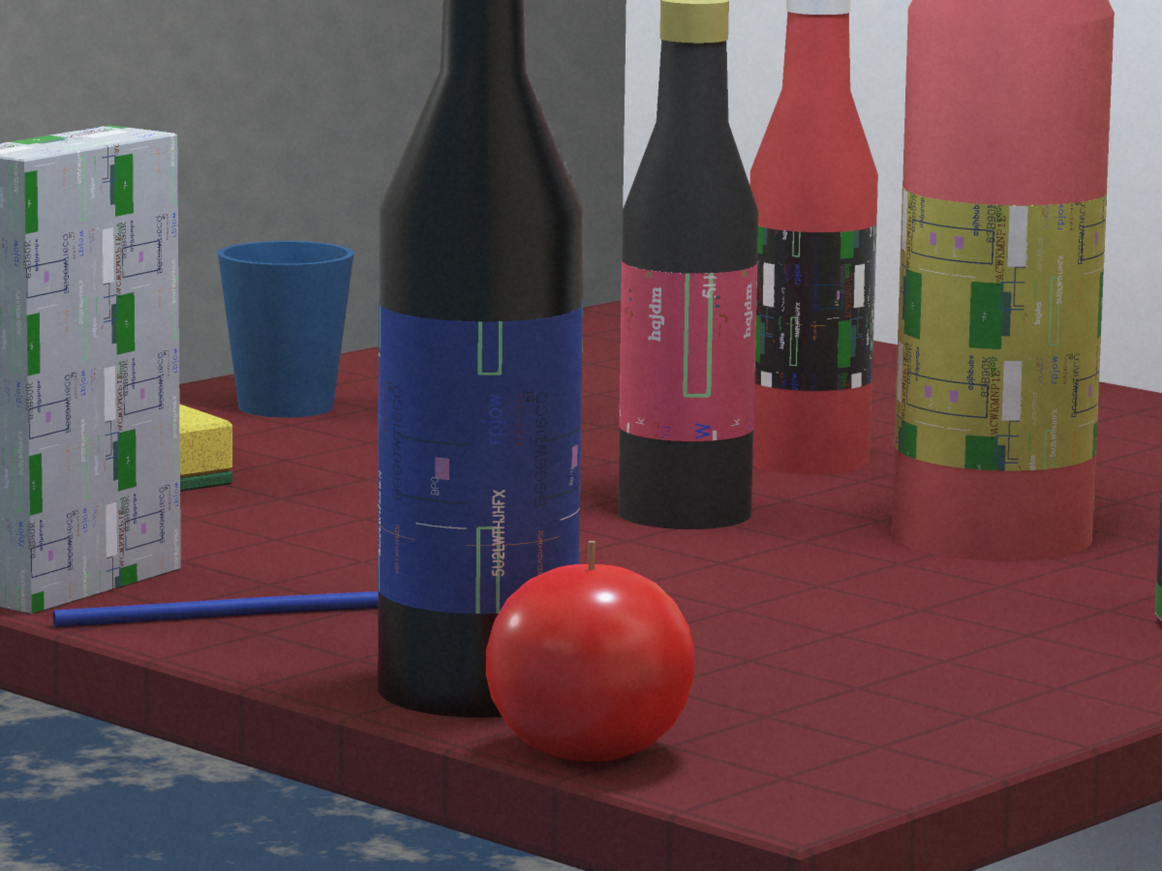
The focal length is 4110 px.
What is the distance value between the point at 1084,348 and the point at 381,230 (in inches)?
15.07

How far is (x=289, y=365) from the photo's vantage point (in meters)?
2.019

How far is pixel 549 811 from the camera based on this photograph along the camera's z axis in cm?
145.4

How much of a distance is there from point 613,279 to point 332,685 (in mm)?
4279

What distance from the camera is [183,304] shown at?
17.118 feet

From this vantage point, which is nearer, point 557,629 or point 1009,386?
point 557,629

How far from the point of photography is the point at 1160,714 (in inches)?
60.72

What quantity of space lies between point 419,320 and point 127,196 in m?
0.220

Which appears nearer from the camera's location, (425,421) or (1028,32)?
(425,421)

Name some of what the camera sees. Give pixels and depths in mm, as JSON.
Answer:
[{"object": "cup", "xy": [286, 323], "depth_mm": 2011}, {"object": "box", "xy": [88, 365], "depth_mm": 1667}]

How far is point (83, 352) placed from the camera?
1663 mm

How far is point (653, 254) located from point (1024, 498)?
194 millimetres

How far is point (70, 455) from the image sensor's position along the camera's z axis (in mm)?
1665

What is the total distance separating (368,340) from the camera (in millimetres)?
5479

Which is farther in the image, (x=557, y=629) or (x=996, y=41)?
(x=996, y=41)

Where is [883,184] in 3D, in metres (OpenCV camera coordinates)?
(0.163, -0.136, 2.218)

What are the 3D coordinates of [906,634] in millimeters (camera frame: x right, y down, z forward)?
(131, 80, 1649)

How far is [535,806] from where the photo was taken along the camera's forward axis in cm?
145.8
